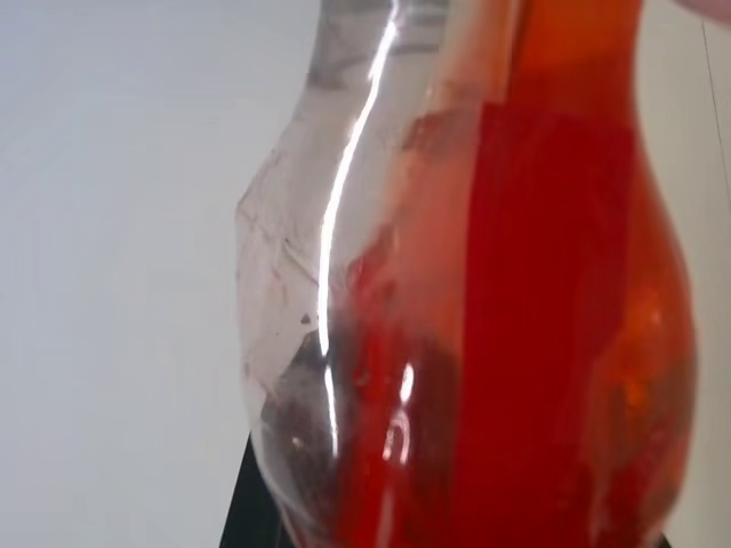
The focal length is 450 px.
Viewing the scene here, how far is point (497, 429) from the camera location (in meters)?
0.099

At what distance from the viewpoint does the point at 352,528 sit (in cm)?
5.8

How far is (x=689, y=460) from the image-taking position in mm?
188

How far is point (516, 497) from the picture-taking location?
0.070m

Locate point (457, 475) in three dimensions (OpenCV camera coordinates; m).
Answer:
(0.014, 0.031, 0.070)

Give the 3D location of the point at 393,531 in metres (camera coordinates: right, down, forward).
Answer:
(0.004, 0.033, 0.058)

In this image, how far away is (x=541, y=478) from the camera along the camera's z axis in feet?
0.269

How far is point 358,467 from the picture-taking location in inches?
2.48

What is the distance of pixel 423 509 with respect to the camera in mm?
59

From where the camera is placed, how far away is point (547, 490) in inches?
3.09

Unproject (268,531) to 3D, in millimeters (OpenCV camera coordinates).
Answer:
(-12, 33, 58)

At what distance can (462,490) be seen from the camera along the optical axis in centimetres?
6.6
